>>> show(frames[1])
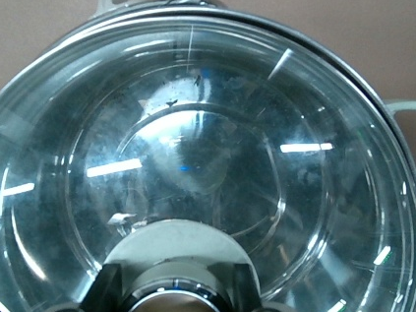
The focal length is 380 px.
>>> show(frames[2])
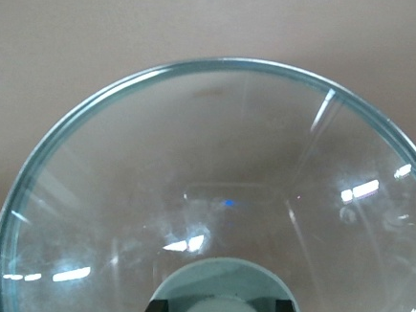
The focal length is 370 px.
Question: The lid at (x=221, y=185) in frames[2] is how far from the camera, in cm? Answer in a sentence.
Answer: The distance between the camera and the lid at (x=221, y=185) in frames[2] comes out to 31.6 centimeters.

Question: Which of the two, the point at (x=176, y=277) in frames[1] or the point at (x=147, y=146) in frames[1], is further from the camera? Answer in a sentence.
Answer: Comparing the point at (x=147, y=146) in frames[1] and the point at (x=176, y=277) in frames[1], the more distant object is the point at (x=147, y=146) in frames[1].

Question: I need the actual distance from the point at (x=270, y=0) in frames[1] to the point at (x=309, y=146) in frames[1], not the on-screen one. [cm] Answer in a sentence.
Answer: The 3D distance between the point at (x=270, y=0) in frames[1] and the point at (x=309, y=146) in frames[1] comes to 14.3 centimeters.

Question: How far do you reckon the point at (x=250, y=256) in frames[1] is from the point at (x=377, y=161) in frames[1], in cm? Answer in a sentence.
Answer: The straight-line distance between the point at (x=250, y=256) in frames[1] and the point at (x=377, y=161) in frames[1] is 8.8 centimeters.

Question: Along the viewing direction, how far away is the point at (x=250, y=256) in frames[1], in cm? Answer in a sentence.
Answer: The camera sees the point at (x=250, y=256) in frames[1] at a depth of 22.4 centimeters.

